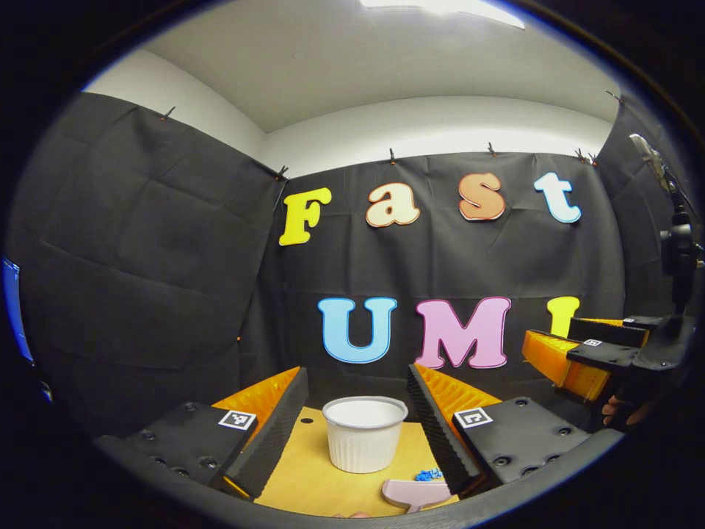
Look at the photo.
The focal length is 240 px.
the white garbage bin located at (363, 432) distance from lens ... 39.4 cm.
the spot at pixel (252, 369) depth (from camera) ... 86.7 cm.
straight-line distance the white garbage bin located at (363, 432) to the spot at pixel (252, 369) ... 67.0 cm.
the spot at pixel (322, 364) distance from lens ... 86.9 cm.
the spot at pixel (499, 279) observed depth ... 72.7 cm.
